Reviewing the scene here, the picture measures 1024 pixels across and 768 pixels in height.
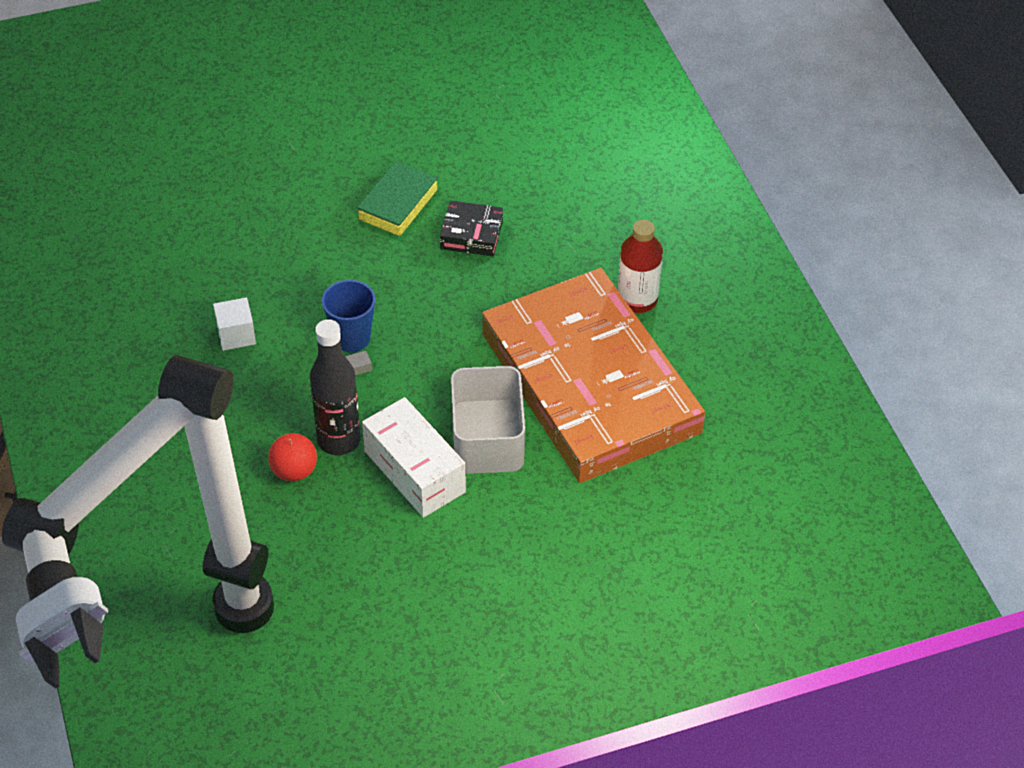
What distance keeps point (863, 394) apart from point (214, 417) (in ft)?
3.354

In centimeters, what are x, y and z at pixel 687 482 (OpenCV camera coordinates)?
(23.8, 13.3, 256.3)

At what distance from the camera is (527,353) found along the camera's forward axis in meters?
2.639

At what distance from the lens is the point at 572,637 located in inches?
94.82

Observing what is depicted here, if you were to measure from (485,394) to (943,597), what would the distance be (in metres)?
0.676

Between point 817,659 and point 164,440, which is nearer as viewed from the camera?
point 164,440

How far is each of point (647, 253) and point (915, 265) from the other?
156.2 centimetres

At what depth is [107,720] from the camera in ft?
7.638

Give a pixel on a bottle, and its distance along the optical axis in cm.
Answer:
(334, 394), 248.4 cm

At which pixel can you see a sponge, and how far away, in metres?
(397, 198), 2.859 metres

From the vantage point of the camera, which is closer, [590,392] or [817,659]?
[817,659]

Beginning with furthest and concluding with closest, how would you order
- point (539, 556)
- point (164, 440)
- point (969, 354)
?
point (969, 354), point (539, 556), point (164, 440)

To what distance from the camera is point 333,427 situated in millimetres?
2538

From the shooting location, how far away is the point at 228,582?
2.335m

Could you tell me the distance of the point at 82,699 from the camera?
234.6 cm

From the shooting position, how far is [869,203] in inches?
164.97

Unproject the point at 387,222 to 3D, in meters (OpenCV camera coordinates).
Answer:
(-0.187, -0.242, 2.837)

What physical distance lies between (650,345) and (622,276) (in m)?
0.124

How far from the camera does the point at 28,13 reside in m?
4.569
